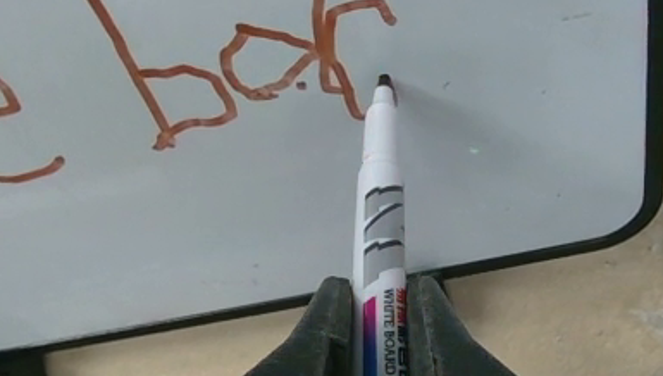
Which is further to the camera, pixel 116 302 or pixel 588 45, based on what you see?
pixel 116 302

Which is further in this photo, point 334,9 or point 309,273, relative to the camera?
point 309,273

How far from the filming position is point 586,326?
0.856 feet

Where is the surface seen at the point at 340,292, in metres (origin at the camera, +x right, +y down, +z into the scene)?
(0.002, 0.018, 0.130)

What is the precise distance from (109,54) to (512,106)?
0.332 ft

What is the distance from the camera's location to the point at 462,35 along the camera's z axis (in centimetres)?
17.9

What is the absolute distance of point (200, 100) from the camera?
0.634 feet

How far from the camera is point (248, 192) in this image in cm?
21.7

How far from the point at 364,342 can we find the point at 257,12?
0.085 metres

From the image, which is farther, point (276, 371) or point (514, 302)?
point (514, 302)

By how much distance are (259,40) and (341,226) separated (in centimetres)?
7.0

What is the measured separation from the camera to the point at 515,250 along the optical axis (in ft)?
0.778

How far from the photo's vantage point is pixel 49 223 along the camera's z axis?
225 mm

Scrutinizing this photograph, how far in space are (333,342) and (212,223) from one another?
0.414 ft

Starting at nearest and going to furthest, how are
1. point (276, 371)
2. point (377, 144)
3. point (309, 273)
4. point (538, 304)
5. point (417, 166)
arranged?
point (276, 371), point (377, 144), point (417, 166), point (309, 273), point (538, 304)

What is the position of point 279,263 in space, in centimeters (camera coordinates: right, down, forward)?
(-1.6, 2.4, 24.0)

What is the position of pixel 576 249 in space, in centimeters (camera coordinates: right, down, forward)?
(8.0, 2.0, 23.7)

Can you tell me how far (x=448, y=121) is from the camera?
0.649ft

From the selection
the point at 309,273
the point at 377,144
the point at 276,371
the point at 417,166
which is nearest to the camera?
the point at 276,371

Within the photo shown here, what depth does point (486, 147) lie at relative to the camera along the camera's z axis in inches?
8.07

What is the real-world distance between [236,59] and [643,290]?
6.62 inches

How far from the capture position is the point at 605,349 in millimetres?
259

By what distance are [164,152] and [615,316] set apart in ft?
0.543
